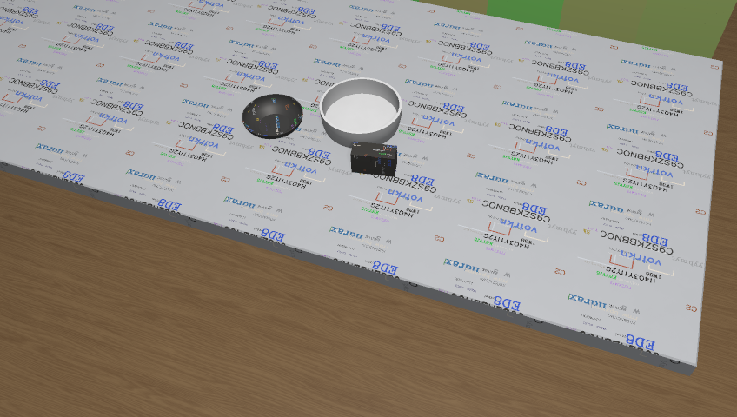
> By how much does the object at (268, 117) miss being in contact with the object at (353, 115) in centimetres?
2.7 centimetres
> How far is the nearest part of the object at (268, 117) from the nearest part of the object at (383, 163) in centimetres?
10.4 centimetres
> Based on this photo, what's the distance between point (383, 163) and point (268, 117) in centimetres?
22.7 centimetres
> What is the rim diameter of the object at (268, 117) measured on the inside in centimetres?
9.4 centimetres
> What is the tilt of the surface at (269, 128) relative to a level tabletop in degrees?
0 deg
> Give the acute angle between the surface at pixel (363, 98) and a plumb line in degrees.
89 deg
